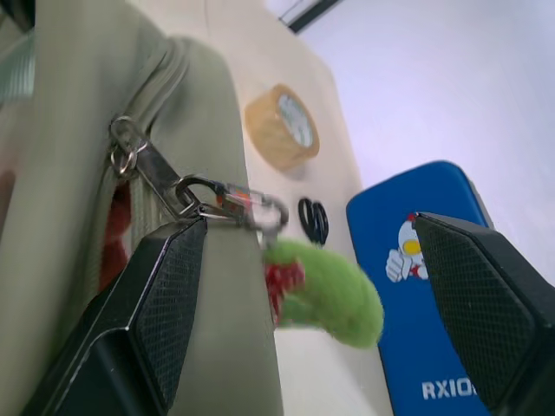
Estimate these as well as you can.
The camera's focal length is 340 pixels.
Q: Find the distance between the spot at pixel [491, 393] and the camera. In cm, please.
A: 6.6 centimeters
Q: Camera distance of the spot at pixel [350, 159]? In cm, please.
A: 63.6 centimeters
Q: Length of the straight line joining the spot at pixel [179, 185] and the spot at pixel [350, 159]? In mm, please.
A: 568 millimeters
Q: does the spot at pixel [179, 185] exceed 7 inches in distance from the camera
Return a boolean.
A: false
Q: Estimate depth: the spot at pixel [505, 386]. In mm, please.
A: 63 millimeters
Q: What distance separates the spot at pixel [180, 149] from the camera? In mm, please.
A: 113 millimeters
